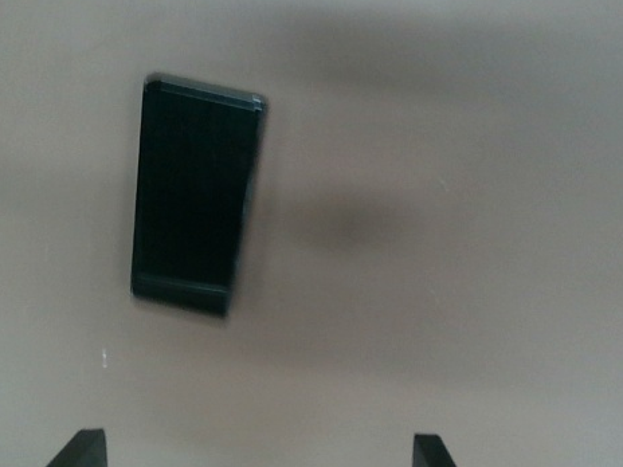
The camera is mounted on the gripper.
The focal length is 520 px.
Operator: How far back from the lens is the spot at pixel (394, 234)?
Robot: 33.4 cm
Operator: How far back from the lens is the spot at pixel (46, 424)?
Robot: 42.9 cm
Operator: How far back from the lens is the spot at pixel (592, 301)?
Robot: 34.8 cm
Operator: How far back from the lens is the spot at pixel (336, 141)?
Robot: 31.0 cm
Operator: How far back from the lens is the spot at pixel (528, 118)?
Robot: 29.9 cm
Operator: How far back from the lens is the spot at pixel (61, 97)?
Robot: 30.6 cm
